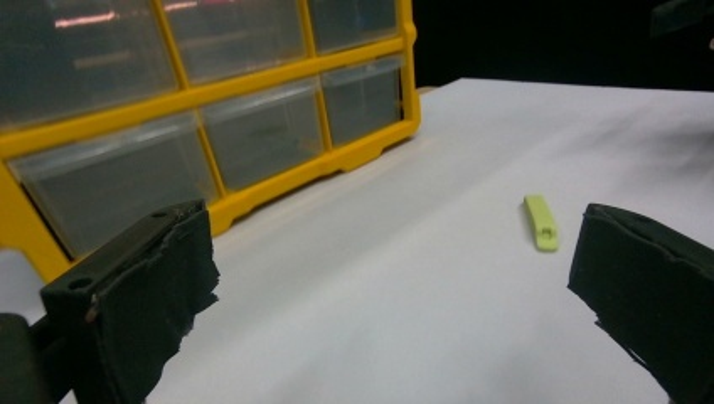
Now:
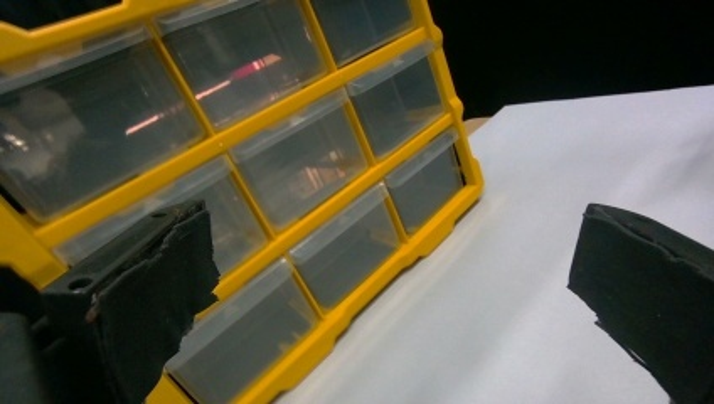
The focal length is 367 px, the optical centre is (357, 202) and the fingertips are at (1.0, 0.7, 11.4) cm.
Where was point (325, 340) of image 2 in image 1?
[222, 218]
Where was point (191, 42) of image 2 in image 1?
out of view
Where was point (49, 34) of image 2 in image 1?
out of view
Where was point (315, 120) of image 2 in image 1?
out of view
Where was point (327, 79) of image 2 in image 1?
out of view
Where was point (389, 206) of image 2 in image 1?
[320, 106]
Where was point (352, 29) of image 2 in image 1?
out of view
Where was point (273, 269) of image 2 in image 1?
[178, 118]
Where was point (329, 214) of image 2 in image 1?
[254, 87]
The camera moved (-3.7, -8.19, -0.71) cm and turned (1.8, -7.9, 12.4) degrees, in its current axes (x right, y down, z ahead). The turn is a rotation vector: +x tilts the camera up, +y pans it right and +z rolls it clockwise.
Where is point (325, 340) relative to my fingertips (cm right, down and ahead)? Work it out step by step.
Same point in image 1: (222, 218)
Lens distortion: small
Corrected for the turn = (222, 218) rotated by (-1.8, 7.9, -12.4) degrees = (284, 251)
Disparity in y = 251 - 340 = -89 px
Pixels from centre = 251 - 202 = 49 px
Depth = (focal length × move down - pixels from centre × move ahead) / disparity = (367 × (-8.19) - 49 × (-0.71)) / (-89) = (-3005.73 - (-34.79)) / (-89) = -2970.94 / (-89) = 33.4 cm
Right of the camera = (x - centre x) × depth / focal length = (325 - 357) × 33.4 / 367 = -2.9 cm
Down from the camera = (y - centre y) × depth / focal length = (340 - 202) × 33.4 / 367 = 12.6 cm
From the fingertips = (right, down, depth) - fingertips = (-2.9, 12.6, 33.4) - (1.0, 0.7, 11.4) = (-3.9, 11.9, 22.0) cm
Would the fingertips close on that exact spot? no
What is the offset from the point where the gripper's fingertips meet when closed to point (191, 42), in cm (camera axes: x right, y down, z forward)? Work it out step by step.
Same point in image 1: out of view, so can't triangulate
Depth ≈ 25.1 cm
Right of the camera ≈ -11.5 cm
Down from the camera ≈ -11.0 cm
From the fingertips = (right, down, depth) - fingertips = (-11.5, -11.0, 25.1) - (1.0, 0.7, 11.4) = (-12.5, -11.7, 13.7) cm
Would the fingertips close on that exact spot? no
